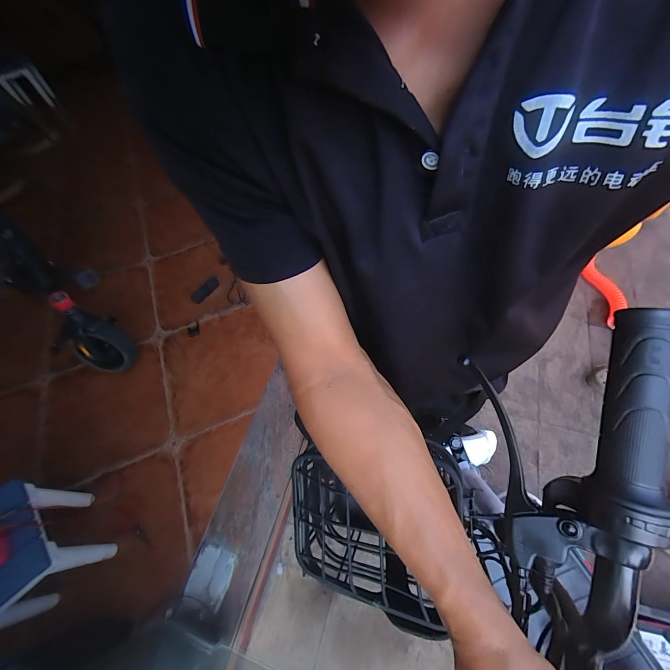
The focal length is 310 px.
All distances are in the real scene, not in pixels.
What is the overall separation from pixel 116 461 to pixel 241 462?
0.42 metres

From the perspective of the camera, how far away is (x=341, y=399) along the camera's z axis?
0.25 meters

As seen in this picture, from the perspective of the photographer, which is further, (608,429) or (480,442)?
(480,442)

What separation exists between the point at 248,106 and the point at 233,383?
3.690ft

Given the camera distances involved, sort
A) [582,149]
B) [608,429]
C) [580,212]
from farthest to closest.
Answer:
1. [608,429]
2. [580,212]
3. [582,149]

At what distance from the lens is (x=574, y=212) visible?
18.6 cm

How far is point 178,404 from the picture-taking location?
1.11 metres

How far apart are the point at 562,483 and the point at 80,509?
1168 mm

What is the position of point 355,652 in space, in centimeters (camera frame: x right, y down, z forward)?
(5.7, 89.0, 87.1)

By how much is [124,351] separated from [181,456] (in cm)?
46.5

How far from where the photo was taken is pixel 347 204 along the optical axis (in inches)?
7.47

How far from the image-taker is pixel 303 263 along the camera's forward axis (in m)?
0.22

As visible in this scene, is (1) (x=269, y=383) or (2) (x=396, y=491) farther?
(1) (x=269, y=383)

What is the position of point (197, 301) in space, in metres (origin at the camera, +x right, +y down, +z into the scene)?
(-0.588, -0.143, 1.329)

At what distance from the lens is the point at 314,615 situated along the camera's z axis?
90.9 cm

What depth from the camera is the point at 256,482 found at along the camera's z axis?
1.01 meters

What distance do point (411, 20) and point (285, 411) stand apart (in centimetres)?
109.8

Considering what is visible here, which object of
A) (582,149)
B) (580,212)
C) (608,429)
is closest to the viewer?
(582,149)

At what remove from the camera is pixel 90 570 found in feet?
2.95

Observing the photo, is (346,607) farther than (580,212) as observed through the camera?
Yes

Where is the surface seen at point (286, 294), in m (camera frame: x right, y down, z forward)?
(-0.035, -0.029, 0.223)

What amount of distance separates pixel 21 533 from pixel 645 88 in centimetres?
117.9

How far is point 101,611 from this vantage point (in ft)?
2.62
